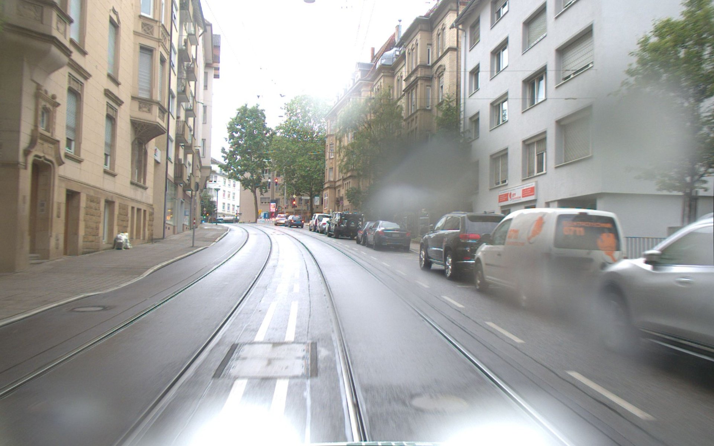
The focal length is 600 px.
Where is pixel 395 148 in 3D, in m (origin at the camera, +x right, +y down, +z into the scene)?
(2.99, -6.17, 54.39)

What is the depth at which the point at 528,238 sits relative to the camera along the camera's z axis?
440 inches

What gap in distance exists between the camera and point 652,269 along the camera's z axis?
6877mm

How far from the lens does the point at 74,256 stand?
20.4m

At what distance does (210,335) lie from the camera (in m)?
8.35

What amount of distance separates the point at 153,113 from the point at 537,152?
18092 millimetres

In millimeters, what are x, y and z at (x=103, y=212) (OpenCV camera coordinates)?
(-9794, -262, 22643)

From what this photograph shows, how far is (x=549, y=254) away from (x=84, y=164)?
54.6ft

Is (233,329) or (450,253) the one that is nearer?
(233,329)

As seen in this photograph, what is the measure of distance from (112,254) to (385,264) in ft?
34.1

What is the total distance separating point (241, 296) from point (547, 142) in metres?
18.8

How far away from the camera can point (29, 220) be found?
16.5 meters

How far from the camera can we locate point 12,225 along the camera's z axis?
52.2ft

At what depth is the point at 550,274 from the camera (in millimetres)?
10345

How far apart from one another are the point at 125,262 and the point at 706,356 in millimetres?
17705

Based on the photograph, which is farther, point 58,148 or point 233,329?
point 58,148

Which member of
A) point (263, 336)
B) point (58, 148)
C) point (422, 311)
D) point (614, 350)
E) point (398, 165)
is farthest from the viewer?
point (398, 165)

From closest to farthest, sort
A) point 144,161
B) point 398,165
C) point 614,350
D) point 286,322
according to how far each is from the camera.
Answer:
point 614,350, point 286,322, point 144,161, point 398,165

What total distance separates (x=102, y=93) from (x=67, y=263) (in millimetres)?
7002

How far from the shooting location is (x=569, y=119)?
80.6 ft

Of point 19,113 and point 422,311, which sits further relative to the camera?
point 19,113

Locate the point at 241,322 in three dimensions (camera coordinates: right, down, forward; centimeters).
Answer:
(-188, 151, 930)

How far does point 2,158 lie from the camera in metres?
16.1
